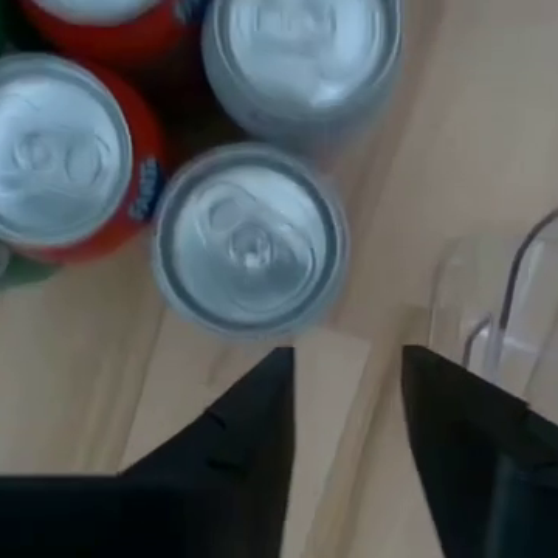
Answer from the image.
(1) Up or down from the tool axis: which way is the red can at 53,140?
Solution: It's up in the gripper's frame.
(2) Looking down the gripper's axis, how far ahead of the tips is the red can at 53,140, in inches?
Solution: It's 2.1 inches.
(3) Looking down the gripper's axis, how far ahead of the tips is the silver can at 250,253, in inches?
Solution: It's 1.9 inches.
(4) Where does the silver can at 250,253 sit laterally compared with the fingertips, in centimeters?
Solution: From here, 2.4 centimeters left.
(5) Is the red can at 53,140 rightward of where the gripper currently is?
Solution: no
